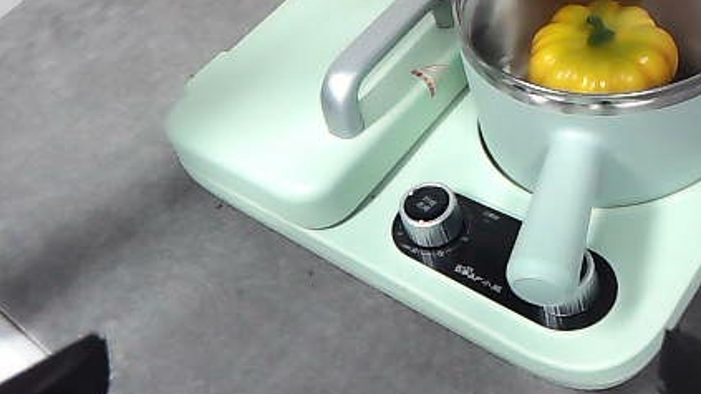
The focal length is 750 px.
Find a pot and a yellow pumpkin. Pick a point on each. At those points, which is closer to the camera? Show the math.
Pot: pixel (580, 151), depth ≈ 36.5 cm
Yellow pumpkin: pixel (599, 48), depth ≈ 41.1 cm
Comparison: 36.5 < 41.1
Closer: pot
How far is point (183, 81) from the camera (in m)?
0.692
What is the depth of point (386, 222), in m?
0.442
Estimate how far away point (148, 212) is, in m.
0.589
